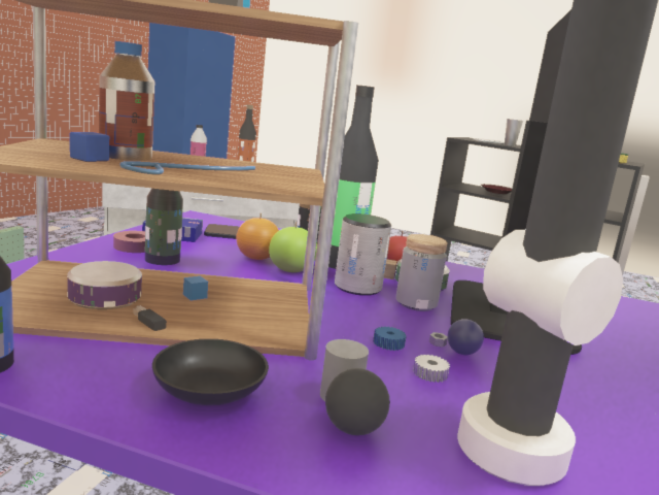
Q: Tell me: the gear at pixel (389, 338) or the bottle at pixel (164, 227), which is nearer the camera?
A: the gear
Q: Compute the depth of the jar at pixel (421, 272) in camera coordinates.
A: 0.784m
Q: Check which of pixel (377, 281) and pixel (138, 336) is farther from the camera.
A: pixel (377, 281)
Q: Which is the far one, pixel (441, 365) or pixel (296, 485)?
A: pixel (441, 365)
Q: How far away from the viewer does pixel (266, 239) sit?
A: 0.913m
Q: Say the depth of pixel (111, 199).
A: 2.247m
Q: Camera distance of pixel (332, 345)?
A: 0.542m
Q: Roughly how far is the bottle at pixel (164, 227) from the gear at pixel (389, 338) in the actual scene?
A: 0.393m
